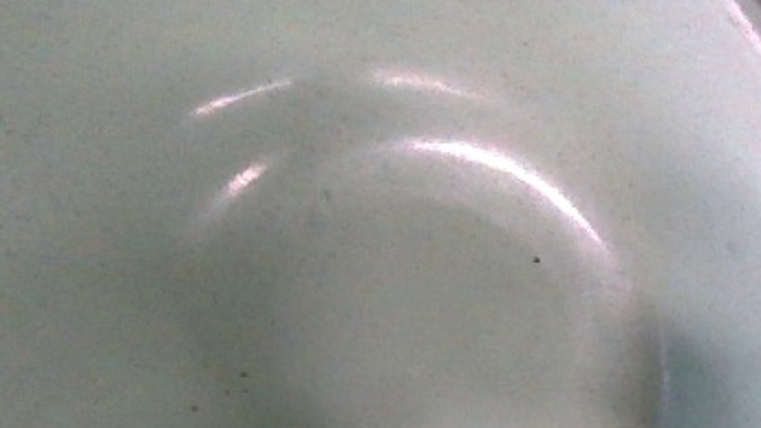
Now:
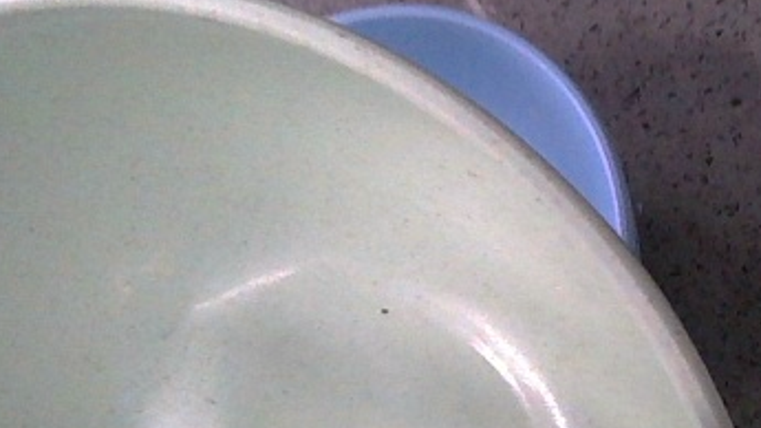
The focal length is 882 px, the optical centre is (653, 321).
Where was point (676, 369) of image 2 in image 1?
moved
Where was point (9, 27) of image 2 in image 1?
moved
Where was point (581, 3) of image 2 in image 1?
out of view
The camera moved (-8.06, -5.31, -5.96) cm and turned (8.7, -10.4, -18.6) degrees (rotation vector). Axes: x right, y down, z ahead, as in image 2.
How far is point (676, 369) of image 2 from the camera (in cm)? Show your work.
Match in image 1: it moved, so can't triangulate
Depth by eye ≈ 8.0 cm
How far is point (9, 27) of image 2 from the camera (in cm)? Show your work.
Match in image 1: it moved, so can't triangulate
Depth by eye ≈ 9.0 cm
